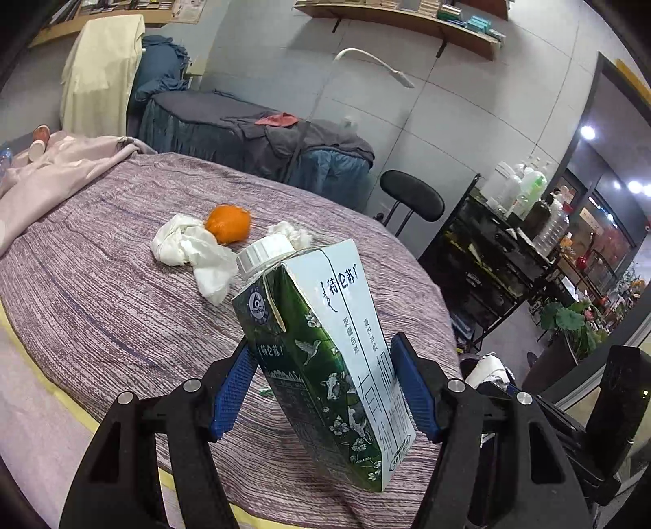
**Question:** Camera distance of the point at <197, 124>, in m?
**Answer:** 0.832 m or so.

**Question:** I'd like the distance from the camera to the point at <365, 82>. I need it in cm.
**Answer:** Around 104.9 cm.

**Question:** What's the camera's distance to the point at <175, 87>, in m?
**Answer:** 1.350 m or so.

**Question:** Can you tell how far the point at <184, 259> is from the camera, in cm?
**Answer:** 23.0 cm, roughly.

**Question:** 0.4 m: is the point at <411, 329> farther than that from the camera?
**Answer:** No

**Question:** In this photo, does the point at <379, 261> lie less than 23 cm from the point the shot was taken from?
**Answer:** No

